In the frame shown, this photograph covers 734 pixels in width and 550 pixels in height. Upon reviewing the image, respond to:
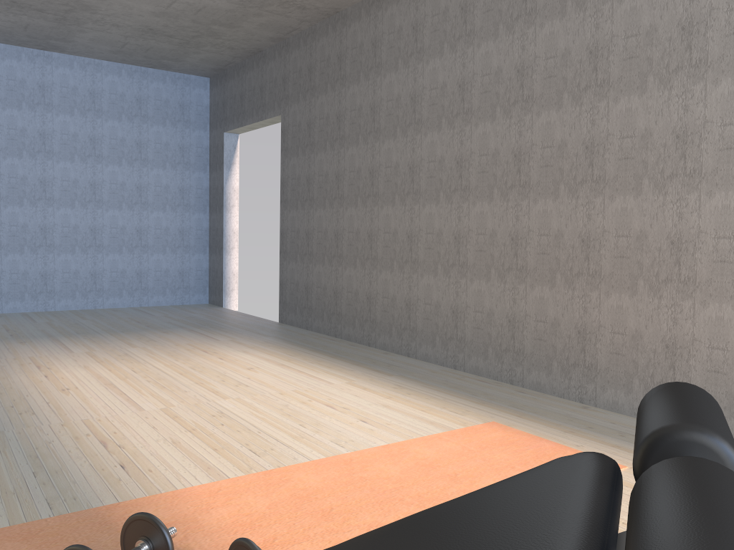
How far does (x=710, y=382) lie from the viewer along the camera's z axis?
290cm

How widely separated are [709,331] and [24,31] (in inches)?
249

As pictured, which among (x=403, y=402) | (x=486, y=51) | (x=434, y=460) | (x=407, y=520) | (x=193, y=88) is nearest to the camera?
(x=407, y=520)

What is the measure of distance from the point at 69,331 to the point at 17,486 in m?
3.65

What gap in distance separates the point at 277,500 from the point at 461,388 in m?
1.85

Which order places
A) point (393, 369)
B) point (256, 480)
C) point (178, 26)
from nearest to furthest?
point (256, 480) < point (393, 369) < point (178, 26)

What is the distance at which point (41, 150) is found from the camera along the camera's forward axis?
674cm

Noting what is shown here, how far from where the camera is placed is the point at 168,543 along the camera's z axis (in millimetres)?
1566

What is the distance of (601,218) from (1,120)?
19.8 feet

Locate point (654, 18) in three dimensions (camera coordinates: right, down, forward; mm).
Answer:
(1392, -1243, 3083)

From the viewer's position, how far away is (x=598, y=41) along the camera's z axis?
333 centimetres

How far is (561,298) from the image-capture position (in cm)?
356

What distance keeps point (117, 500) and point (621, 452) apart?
6.50 feet

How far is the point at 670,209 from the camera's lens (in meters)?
3.03

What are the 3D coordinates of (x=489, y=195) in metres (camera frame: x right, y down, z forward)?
(0.77, -0.50, 3.99)

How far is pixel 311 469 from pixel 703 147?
224 cm

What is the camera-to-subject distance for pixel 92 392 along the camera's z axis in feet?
11.4

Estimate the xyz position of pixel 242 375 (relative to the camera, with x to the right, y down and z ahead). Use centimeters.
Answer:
(-78, 63, 397)

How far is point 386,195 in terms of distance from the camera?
16.0 feet

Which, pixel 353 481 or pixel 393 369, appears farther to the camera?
pixel 393 369

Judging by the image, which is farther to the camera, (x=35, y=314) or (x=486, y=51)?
(x=35, y=314)

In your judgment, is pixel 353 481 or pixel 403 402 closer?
pixel 353 481

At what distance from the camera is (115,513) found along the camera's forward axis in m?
2.00
